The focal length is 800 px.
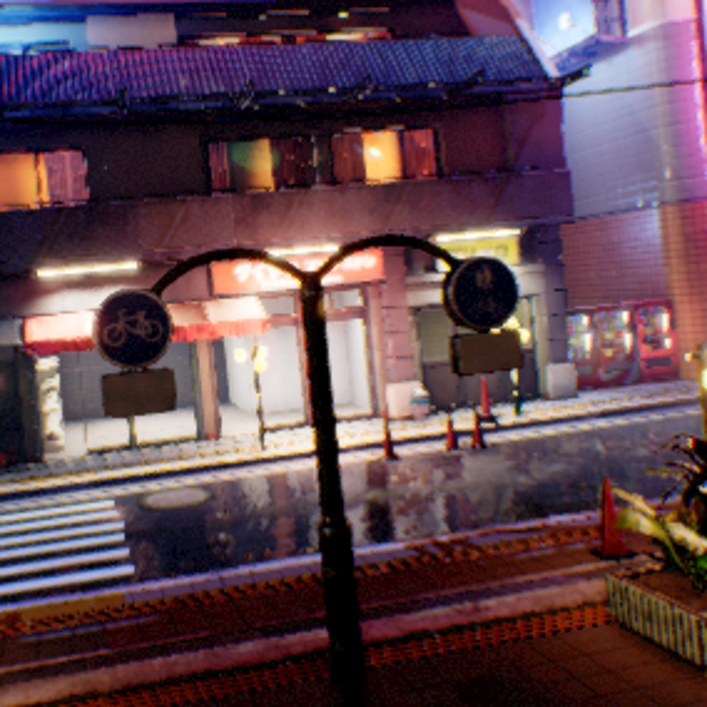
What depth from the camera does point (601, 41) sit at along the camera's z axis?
22.0 meters

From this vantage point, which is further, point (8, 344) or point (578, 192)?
point (578, 192)

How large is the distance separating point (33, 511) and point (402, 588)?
773 cm

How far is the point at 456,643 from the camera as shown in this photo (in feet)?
23.5

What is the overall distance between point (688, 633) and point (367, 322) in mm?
13314

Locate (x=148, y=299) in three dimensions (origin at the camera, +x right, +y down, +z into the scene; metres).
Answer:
(-1.41, -0.37, 5.27)

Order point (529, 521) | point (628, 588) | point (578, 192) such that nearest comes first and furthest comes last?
point (628, 588) → point (529, 521) → point (578, 192)

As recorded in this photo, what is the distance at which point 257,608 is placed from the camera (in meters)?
8.48

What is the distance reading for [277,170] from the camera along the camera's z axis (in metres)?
18.5

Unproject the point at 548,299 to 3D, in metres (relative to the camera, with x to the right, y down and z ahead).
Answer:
(4.54, -1.38, 20.37)

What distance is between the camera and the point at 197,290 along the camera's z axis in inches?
686

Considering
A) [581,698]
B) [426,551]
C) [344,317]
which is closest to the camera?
[581,698]

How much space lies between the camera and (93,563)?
10.7 metres

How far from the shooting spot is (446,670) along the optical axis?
6702 millimetres

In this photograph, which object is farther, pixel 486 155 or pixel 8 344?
pixel 486 155

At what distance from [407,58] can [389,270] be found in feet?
16.1

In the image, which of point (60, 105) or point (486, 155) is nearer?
point (60, 105)

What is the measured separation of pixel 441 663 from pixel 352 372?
1535cm

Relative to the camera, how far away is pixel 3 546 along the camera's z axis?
38.2ft

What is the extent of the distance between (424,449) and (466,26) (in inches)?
417

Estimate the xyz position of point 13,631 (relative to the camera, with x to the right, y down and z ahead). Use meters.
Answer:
(-3.56, 2.89, 8.06)

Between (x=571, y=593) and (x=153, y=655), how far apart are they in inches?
152

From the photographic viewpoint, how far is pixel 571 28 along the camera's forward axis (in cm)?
2274
